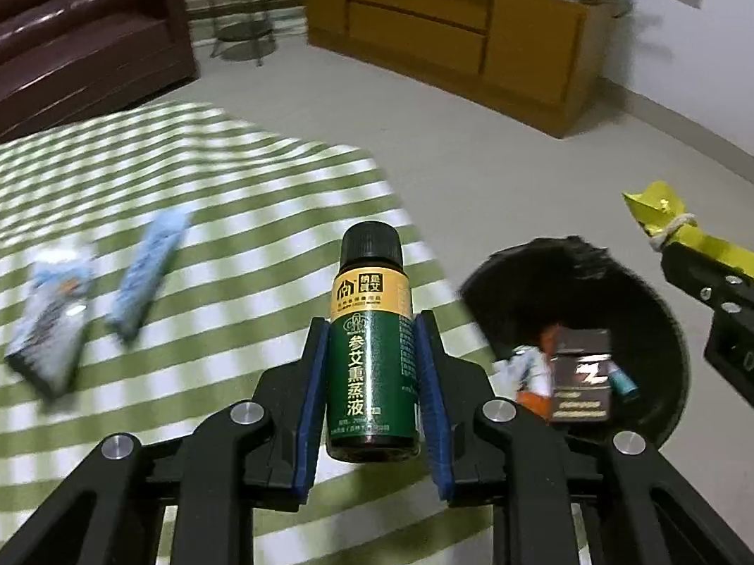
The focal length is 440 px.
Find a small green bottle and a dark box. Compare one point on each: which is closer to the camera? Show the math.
Small green bottle: at (371, 349), depth ≈ 10.2 cm
Dark box: at (581, 374), depth ≈ 32.2 cm
Comparison: 10.2 < 32.2
Closer to the camera: small green bottle
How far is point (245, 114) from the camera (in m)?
1.520
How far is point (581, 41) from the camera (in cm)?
115.8
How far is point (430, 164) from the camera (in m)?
1.283
